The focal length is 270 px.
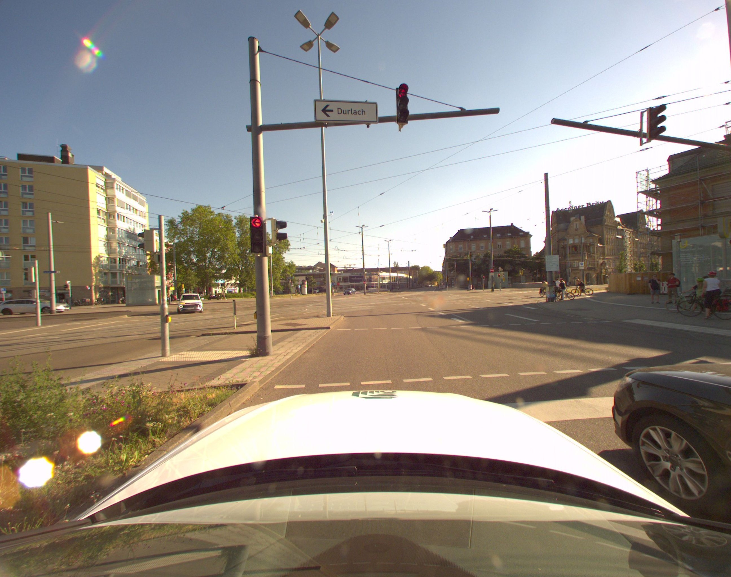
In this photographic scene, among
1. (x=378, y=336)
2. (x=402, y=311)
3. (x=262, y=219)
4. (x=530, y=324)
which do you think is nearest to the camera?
(x=262, y=219)

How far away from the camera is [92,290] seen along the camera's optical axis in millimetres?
45403

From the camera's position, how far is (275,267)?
250 feet

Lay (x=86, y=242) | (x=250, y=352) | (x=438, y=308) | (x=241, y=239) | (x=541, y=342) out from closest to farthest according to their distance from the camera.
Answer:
(x=250, y=352)
(x=541, y=342)
(x=438, y=308)
(x=86, y=242)
(x=241, y=239)

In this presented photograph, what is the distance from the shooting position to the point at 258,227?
6.06 metres

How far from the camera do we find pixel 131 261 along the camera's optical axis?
54842mm

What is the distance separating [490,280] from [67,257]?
8420 cm

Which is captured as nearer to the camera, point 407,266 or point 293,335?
point 293,335

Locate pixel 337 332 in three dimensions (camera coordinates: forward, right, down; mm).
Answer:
(9636, -1155, 1578)

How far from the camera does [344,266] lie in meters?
56.5

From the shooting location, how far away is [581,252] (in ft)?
258

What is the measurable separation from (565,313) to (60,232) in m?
67.9

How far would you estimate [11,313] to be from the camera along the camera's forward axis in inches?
997

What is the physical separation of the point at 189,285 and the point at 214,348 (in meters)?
52.3

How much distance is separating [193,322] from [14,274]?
5340cm

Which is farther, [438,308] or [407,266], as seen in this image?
[407,266]

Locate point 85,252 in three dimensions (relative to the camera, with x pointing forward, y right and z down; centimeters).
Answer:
(4495, -4689, -552)

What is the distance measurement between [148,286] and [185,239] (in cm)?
2248

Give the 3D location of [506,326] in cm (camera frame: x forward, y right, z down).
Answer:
(1059, 527, 150)

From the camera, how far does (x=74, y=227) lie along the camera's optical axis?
4461 centimetres

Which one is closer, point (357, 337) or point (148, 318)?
point (357, 337)

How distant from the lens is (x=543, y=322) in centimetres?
1139

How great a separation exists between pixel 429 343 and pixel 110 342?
10407mm
